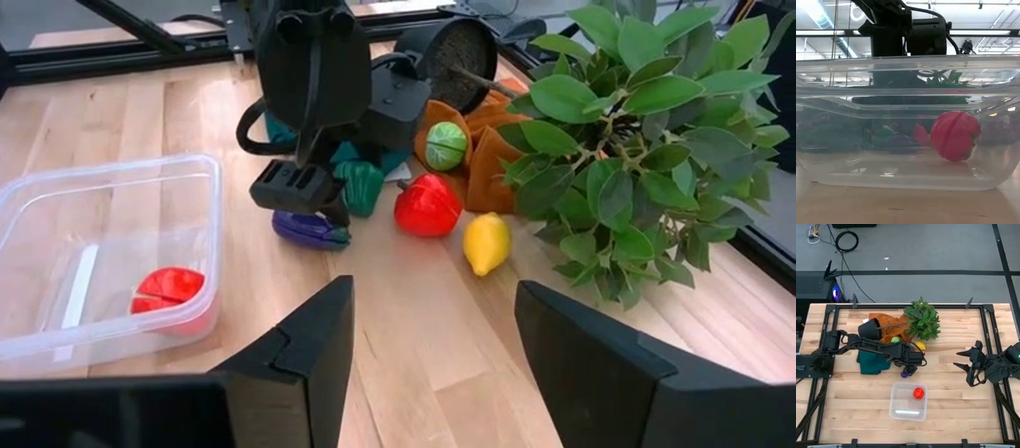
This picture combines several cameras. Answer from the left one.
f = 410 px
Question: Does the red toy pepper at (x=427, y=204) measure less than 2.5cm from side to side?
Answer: nope

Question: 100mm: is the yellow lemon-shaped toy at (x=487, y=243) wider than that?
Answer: nope

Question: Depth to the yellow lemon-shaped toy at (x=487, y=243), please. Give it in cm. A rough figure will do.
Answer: 35cm

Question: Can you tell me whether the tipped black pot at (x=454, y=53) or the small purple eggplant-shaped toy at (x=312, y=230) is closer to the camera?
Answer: the small purple eggplant-shaped toy

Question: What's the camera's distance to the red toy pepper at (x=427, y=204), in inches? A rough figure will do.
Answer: 15in

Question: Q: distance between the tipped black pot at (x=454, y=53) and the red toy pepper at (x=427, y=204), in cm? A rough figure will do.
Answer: 24cm

